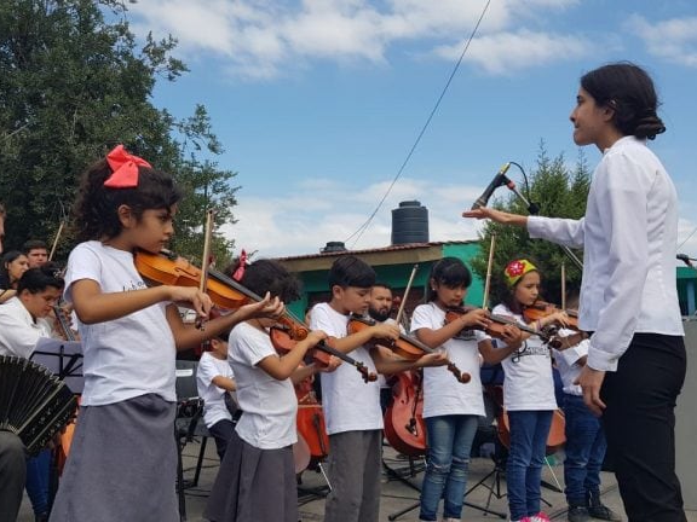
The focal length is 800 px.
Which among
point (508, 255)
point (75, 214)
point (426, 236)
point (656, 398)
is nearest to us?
point (656, 398)

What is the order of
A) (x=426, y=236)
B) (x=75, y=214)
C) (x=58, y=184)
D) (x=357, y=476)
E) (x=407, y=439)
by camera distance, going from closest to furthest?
1. (x=75, y=214)
2. (x=357, y=476)
3. (x=407, y=439)
4. (x=58, y=184)
5. (x=426, y=236)

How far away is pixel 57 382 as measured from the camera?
362 cm

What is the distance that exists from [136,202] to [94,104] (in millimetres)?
11381

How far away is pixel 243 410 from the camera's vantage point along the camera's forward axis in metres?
4.17

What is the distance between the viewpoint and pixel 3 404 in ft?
11.6

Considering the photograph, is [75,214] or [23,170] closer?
[75,214]

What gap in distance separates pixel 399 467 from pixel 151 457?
549 cm

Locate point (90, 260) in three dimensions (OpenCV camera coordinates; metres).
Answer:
(-0.94, 0.00, 2.88)

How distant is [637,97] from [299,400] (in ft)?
13.1

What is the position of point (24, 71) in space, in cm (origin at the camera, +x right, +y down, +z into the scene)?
(-560, -327, 1367)

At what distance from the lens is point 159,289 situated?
268 cm

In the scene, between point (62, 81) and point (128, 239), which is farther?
point (62, 81)

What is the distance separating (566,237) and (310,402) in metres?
3.35

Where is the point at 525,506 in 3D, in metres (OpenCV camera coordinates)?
(1.16, 1.62, 5.33)

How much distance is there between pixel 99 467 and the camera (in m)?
2.76

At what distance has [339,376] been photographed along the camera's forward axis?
471cm

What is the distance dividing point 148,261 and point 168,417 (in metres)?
0.60

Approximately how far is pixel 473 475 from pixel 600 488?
1266 millimetres

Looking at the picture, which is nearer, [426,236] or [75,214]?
[75,214]

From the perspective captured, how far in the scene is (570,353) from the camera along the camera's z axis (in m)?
6.10

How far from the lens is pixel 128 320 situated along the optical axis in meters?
2.90

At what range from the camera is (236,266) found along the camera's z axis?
4595 mm
